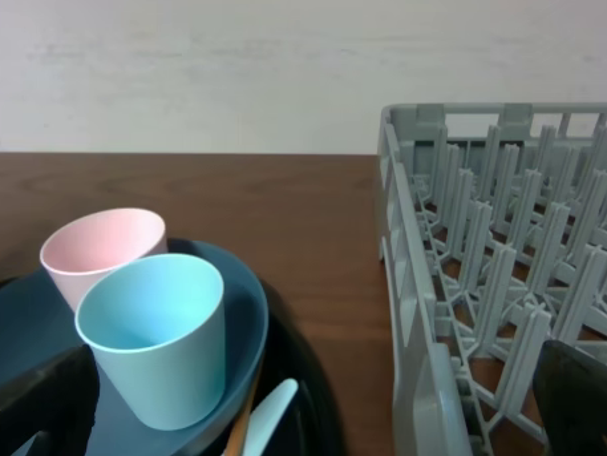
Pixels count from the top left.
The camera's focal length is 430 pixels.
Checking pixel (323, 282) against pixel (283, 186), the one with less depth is pixel (323, 282).
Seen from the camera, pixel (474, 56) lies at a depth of 0.520 m.
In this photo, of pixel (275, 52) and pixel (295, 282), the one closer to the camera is pixel (295, 282).
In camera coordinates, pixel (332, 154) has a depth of 0.614 m.
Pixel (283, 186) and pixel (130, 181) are 0.202 m apart.
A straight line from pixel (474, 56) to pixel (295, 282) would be 0.366 m long.
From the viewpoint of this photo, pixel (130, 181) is 0.566 m away.
